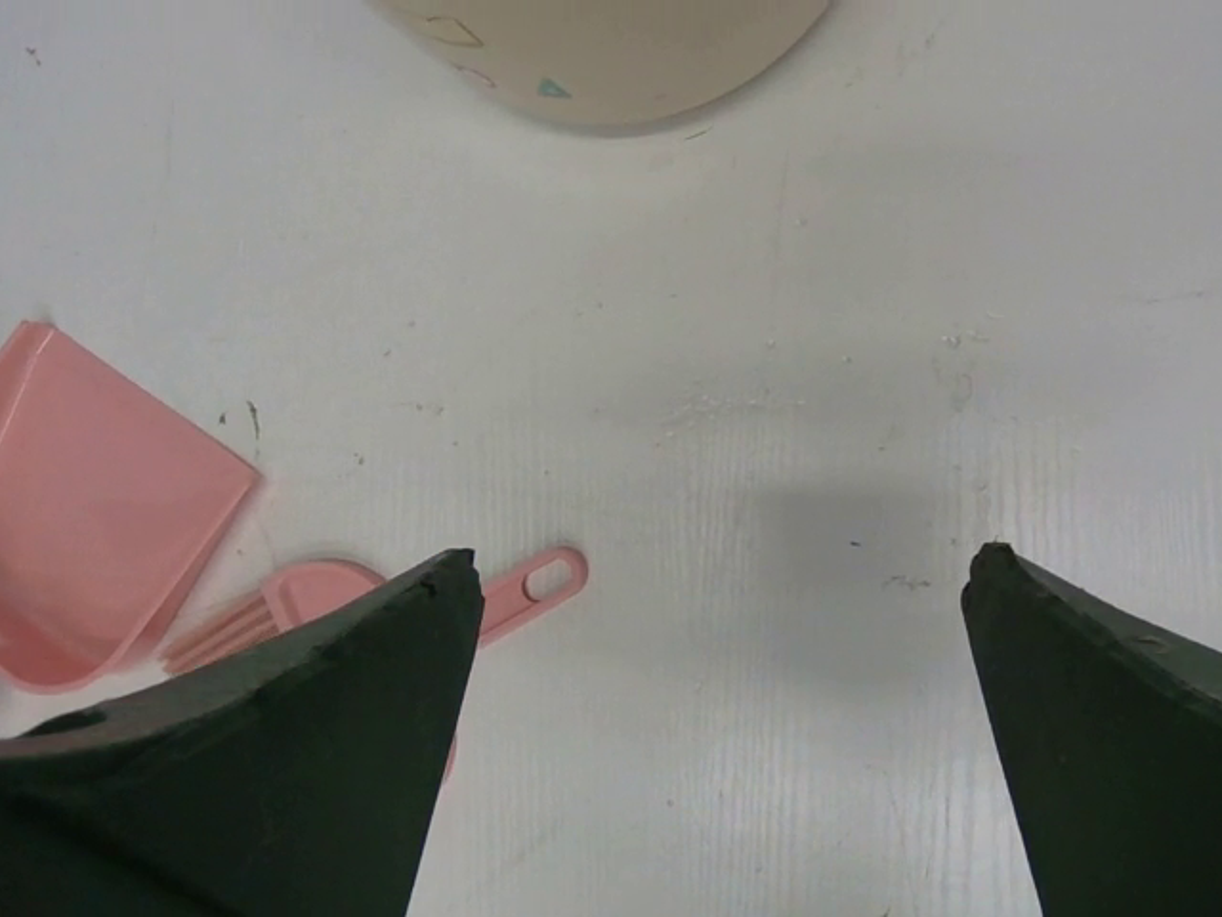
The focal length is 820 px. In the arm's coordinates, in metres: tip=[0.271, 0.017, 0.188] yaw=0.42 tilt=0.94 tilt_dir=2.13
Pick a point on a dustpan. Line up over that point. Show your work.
Dustpan: pixel (79, 488)
Spot straight below the gripper: (803, 526)
Error right in the image ≈ -0.338 m
Error up in the image ≈ 0.015 m
Image right, in the arm's axes = (cos(yaw), sin(yaw)) = (cos(0.42), sin(0.42)) = (0.913, 0.408)
Image up, in the arm's axes = (-sin(yaw), cos(yaw)) = (-0.408, 0.913)
Move = error right * image right + error up * image up = -0.338 * (0.913, 0.408) + 0.015 * (-0.408, 0.913) = (-0.315, -0.124) m
New position = tip + move = (0.271, 0.017) + (-0.315, -0.124) = (-0.044, -0.107) m
Distance to move = sqrt((-0.315)^2 + (-0.124)^2) = 0.339 m
Already lined up (within 0.02 m)? 0.339 >= 0.02, so no
